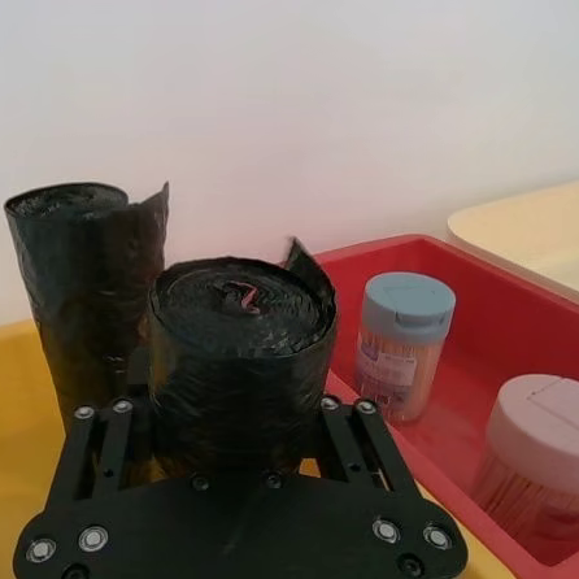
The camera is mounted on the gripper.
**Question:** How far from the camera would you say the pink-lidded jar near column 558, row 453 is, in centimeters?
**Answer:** Roughly 19.2 cm

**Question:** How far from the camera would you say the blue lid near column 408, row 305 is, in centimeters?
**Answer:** Roughly 28.4 cm

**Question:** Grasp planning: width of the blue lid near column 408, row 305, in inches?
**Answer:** Roughly 1.9 in

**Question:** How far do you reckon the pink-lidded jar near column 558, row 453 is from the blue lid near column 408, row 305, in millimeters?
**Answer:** Roughly 111 mm

